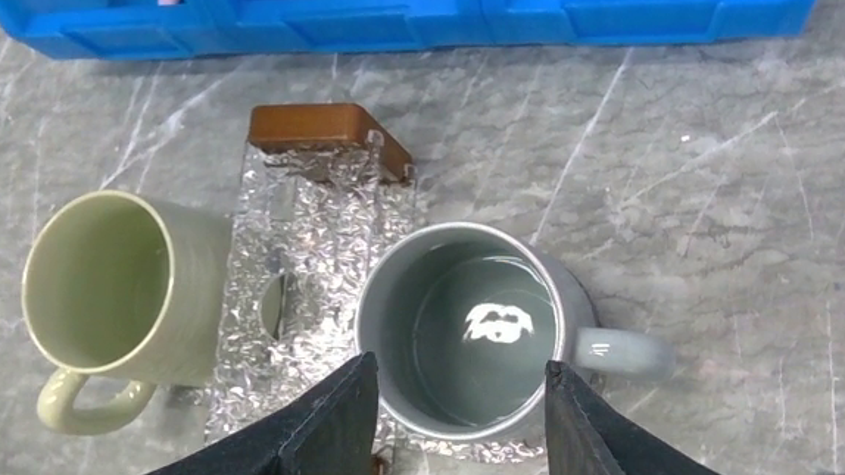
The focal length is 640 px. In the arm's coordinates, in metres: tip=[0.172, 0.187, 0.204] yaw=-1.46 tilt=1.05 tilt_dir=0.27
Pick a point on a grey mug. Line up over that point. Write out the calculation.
Grey mug: at (476, 311)
Where the gripper would land: (576, 383)
Offset right in the picture ≈ -0.053 m
Offset up in the picture ≈ 0.040 m
Picture right, in the arm's axes = (cos(yaw), sin(yaw)) = (cos(-1.46), sin(-1.46)) = (0.111, -0.994)
Picture up, in the arm's axes = (-sin(yaw), cos(yaw)) = (0.994, 0.111)
Move = offset right × picture right + offset up × picture up = -0.053 × (0.111, -0.994) + 0.040 × (0.994, 0.111) = (0.034, 0.057) m
Goal = tip + move = (0.172, 0.187) + (0.034, 0.057) = (0.206, 0.244) m
Length of the move = √(0.034² + 0.057²) = 0.066 m
Lined up to begin with (within 0.02 m)? 0.066 ≥ 0.02, so no
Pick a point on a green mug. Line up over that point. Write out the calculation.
Green mug: at (124, 272)
Where the gripper would land: (576, 383)
Offset right in the picture ≈ -0.251 m
Offset up in the picture ≈ 0.064 m
Picture right, in the arm's axes = (cos(yaw), sin(yaw)) = (cos(-1.46), sin(-1.46)) = (0.111, -0.994)
Picture up, in the arm's axes = (-sin(yaw), cos(yaw)) = (0.994, 0.111)
Move = offset right × picture right + offset up × picture up = -0.251 × (0.111, -0.994) + 0.064 × (0.994, 0.111) = (0.036, 0.257) m
Goal = tip + move = (0.172, 0.187) + (0.036, 0.257) = (0.208, 0.444) m
Length of the move = √(0.036² + 0.257²) = 0.260 m
Lined up to begin with (within 0.02 m)? 0.260 ≥ 0.02, so no
